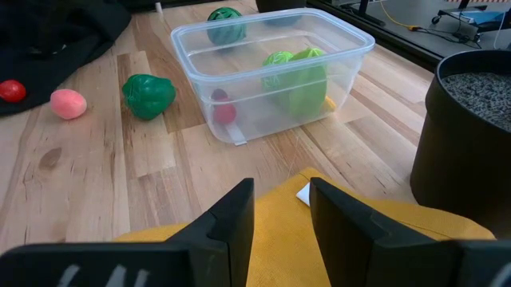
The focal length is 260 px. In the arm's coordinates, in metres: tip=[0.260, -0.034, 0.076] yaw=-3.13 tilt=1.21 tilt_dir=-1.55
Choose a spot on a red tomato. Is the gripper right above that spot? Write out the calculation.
Red tomato: pixel (13, 92)
Where the gripper would land: (278, 274)
Error right in the picture ≈ -0.295 m
Error up in the picture ≈ 0.194 m
Picture right, in the arm's axes = (cos(yaw), sin(yaw)) = (cos(-3.13), sin(-3.13)) = (-1.000, -0.012)
Picture up, in the arm's axes = (-sin(yaw), cos(yaw)) = (0.012, -1.000)
Move = error right · picture right + error up · picture up = -0.295 · (-1.000, -0.012) + 0.194 · (0.012, -1.000) = (0.297, -0.190) m
Goal = tip + move = (0.260, -0.034) + (0.297, -0.190) = (0.557, -0.224) m
Distance to move = √(0.297² + (-0.190)²) = 0.353 m
Lined up (within 0.02 m)? 0.353 ≥ 0.02, so no
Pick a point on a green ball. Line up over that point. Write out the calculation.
Green ball: pixel (222, 35)
Where the gripper would land: (278, 274)
Error right in the picture ≈ -0.051 m
Error up in the picture ≈ 0.226 m
Picture right, in the arm's axes = (cos(yaw), sin(yaw)) = (cos(-3.13), sin(-3.13)) = (-1.000, -0.012)
Picture up, in the arm's axes = (-sin(yaw), cos(yaw)) = (0.012, -1.000)
Move = error right · picture right + error up · picture up = -0.051 · (-1.000, -0.012) + 0.226 · (0.012, -1.000) = (0.054, -0.225) m
Goal = tip + move = (0.260, -0.034) + (0.054, -0.225) = (0.314, -0.259) m
Distance to move = √(0.054² + (-0.225)²) = 0.231 m
Lined up before moving (within 0.02 m)? 0.231 ≥ 0.02, so no
